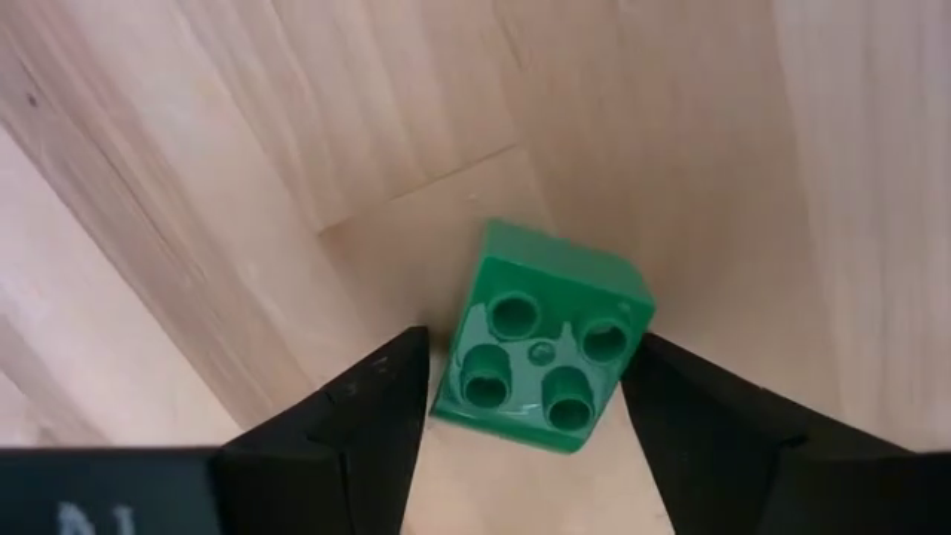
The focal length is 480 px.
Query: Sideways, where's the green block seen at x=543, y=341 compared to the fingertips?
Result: 0.2 centimetres right
